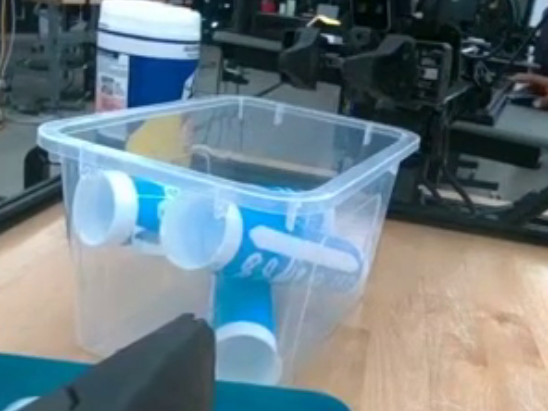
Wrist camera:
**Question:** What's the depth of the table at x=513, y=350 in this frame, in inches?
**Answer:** 18.3 in

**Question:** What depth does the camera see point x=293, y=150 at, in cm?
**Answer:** 53.6 cm

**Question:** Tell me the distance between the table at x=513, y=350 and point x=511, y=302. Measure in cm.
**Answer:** 9.4 cm

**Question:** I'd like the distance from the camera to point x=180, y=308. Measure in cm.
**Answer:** 34.3 cm

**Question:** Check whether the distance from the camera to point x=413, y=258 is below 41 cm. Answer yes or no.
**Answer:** no

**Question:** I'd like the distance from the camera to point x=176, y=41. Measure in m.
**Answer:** 0.638 m

